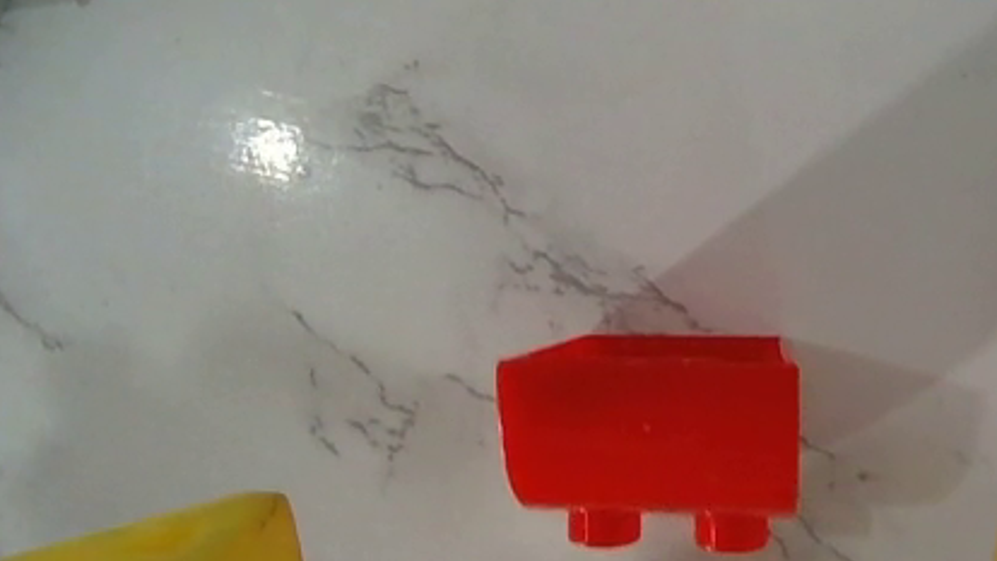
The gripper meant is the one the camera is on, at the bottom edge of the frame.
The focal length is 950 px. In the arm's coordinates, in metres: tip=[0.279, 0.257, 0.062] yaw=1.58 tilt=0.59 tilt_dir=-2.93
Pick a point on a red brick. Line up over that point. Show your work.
Red brick: at (649, 429)
Where the gripper would land: (658, 531)
Gap right in the picture: about -0.001 m
Gap up in the picture: about 0.012 m
Picture right, in the arm's axes = (cos(yaw), sin(yaw)) = (cos(1.58), sin(1.58)) = (-0.009, 1.000)
Picture up, in the arm's axes = (-sin(yaw), cos(yaw)) = (-1.000, -0.009)
Move = gap right * picture right + gap up * picture up = -0.001 * (-0.009, 1.000) + 0.012 * (-1.000, -0.009) = (-0.012, -0.001) m
Target = tip + move = (0.279, 0.257) + (-0.012, -0.001) = (0.267, 0.256) m
Length of the move = sqrt((-0.012)^2 + (-0.001)^2) = 0.012 m
Lined up to begin with (within 0.02 m)? 0.012 < 0.02, so yes
